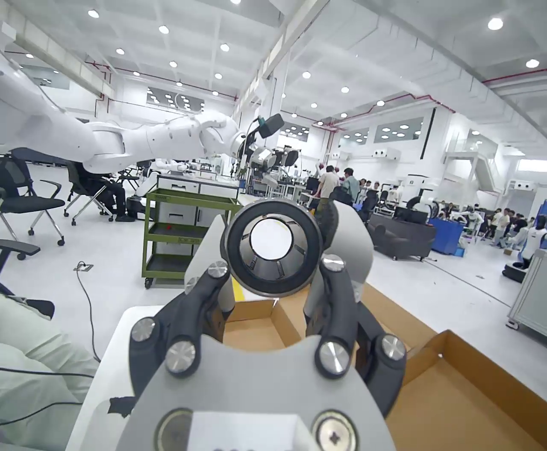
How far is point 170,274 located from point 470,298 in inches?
131.05

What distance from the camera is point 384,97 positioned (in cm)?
539.5

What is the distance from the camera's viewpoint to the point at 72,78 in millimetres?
5003

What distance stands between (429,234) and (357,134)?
15.250 ft

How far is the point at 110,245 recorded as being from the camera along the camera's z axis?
2074 mm

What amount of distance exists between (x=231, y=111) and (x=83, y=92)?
4.30 meters

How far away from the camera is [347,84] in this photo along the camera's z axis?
499.4 centimetres

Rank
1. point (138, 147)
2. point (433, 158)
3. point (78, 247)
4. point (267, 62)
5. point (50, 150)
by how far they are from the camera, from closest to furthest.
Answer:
point (50, 150) → point (138, 147) → point (78, 247) → point (267, 62) → point (433, 158)

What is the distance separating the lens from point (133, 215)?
9.379 feet

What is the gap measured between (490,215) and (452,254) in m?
2.20

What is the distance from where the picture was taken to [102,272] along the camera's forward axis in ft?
5.36

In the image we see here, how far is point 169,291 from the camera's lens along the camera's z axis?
1587 millimetres

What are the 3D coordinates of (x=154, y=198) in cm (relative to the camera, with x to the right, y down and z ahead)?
(-78.8, -12.6, 140.3)

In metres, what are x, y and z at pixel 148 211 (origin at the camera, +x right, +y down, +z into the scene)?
(-0.855, -0.035, 1.445)

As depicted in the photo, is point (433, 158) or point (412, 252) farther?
point (433, 158)

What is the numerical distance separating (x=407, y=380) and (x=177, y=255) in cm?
186.9

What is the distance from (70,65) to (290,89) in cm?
578.1

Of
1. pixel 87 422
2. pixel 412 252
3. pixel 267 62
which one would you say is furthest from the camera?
pixel 267 62

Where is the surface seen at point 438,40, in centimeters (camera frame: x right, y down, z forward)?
(295.1, -305.4, 315.6)

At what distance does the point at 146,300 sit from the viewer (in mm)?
1436

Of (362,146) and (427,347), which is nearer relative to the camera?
(427,347)

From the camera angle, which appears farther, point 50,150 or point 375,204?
point 375,204

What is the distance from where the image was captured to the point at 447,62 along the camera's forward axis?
333.5 cm
